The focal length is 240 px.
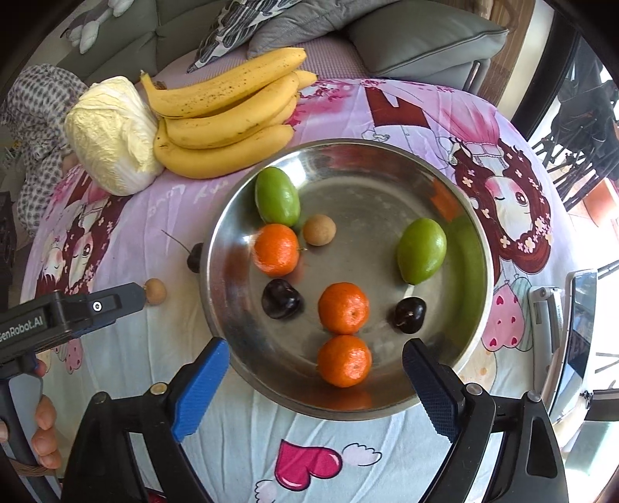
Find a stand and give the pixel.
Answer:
(543,330)

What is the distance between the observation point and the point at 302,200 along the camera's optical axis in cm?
22.3

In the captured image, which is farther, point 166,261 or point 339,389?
point 166,261

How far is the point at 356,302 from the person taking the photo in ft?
0.527

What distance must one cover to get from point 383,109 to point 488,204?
190 millimetres

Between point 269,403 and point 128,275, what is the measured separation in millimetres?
210

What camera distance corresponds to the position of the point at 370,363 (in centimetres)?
15.5

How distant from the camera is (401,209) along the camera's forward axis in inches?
8.32

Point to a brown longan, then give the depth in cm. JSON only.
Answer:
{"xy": [318, 230], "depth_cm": 18.9}

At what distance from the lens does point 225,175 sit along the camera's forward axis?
247 millimetres

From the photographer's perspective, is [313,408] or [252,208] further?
[252,208]

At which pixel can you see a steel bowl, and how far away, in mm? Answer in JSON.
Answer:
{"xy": [368, 193], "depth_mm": 220}

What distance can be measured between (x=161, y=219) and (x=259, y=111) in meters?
0.162

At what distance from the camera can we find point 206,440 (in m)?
0.154

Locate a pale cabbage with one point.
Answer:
(112,135)

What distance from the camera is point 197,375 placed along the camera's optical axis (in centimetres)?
7.5

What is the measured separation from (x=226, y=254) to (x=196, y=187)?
0.116 meters

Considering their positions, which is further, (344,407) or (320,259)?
(320,259)

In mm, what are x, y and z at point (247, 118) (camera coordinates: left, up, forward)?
(69, 158, 201)

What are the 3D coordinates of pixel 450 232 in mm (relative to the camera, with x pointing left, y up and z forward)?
(-125, 36, 189)

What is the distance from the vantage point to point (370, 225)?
0.210m
